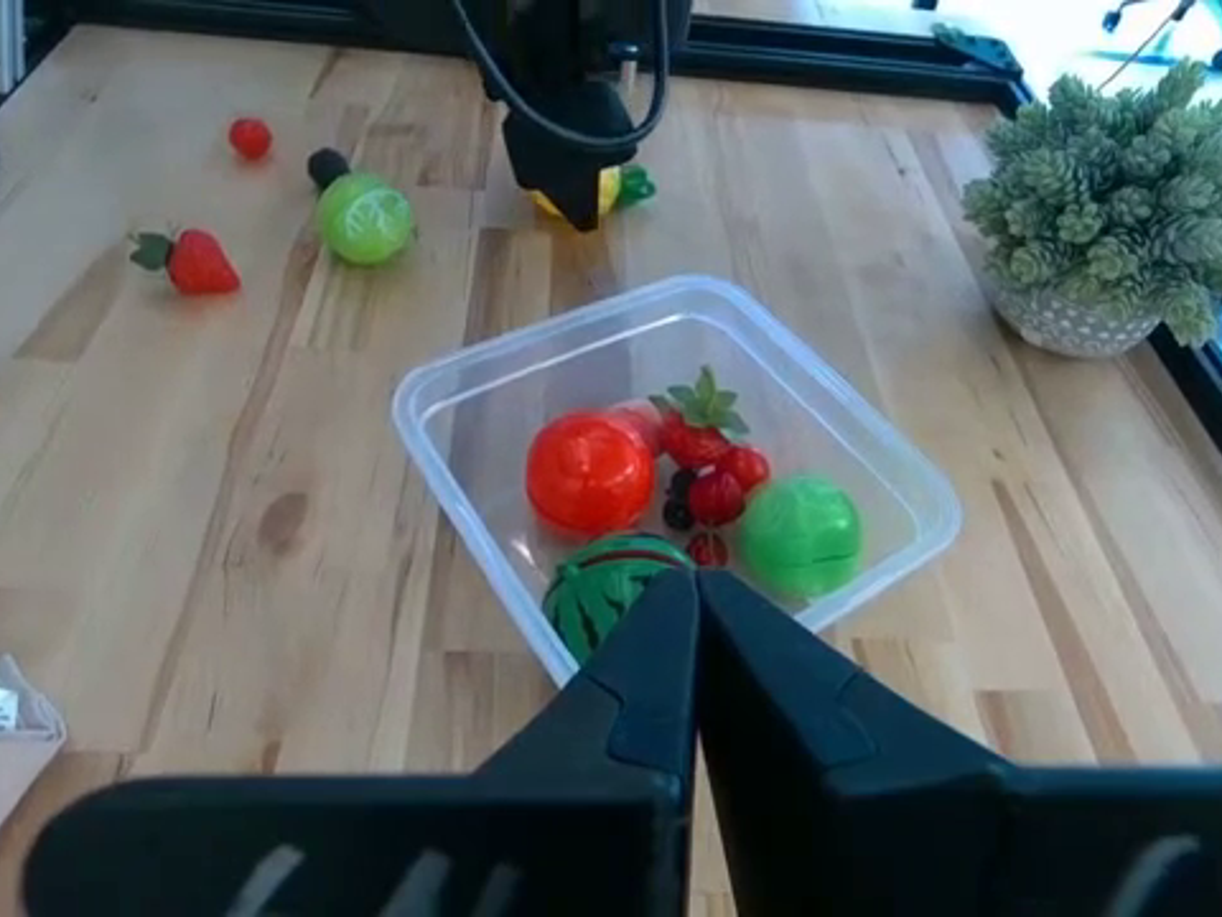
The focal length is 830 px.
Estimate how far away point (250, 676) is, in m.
0.323
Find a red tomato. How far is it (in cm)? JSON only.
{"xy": [589, 475], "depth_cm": 35.0}
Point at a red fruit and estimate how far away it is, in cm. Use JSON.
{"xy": [248, 131], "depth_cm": 54.9}
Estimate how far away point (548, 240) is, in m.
0.537
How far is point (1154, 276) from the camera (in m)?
0.426
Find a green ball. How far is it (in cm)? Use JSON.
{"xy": [803, 523], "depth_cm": 34.1}
